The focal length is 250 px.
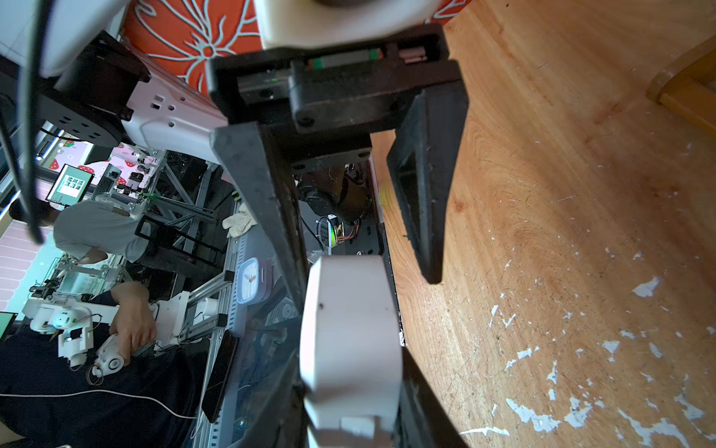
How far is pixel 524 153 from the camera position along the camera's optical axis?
30.5 cm

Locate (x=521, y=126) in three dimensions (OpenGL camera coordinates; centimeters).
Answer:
(21.8, 10.9, -31.8)

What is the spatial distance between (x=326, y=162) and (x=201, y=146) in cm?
21.2

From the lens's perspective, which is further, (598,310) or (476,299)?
(476,299)

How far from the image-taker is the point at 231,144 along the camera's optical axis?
4.16 inches

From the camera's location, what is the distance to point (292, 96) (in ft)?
0.320

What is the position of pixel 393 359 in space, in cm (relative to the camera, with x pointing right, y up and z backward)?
(1.3, -3.9, -7.5)

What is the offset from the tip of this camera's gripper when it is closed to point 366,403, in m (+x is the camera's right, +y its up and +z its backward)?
(0.004, 0.000, 0.022)

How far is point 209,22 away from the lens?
486 mm

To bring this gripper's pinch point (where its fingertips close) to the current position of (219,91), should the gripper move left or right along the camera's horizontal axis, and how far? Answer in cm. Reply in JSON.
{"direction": "left", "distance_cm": 5.4}

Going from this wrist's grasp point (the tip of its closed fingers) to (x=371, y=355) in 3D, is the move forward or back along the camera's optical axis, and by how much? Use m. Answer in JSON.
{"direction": "back", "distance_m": 0.021}

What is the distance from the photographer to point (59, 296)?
26.48 inches

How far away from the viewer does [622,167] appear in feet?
0.789

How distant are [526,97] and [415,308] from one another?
0.967 ft

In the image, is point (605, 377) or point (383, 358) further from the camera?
point (605, 377)

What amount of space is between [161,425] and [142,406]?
0.073 metres

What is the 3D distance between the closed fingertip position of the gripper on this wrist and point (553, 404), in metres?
0.238

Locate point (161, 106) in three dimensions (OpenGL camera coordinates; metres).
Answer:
(-0.193, 0.107, -0.256)

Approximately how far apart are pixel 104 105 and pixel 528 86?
0.483 m

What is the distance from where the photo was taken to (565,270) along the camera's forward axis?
0.243 m

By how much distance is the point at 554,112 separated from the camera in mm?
297

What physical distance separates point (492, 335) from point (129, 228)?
2.724 m

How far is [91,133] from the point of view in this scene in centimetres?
25.4

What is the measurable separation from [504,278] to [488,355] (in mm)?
77

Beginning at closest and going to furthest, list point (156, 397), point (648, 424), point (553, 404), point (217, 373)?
point (648, 424) → point (553, 404) → point (217, 373) → point (156, 397)

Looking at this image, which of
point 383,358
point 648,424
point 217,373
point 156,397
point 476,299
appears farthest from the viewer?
point 156,397
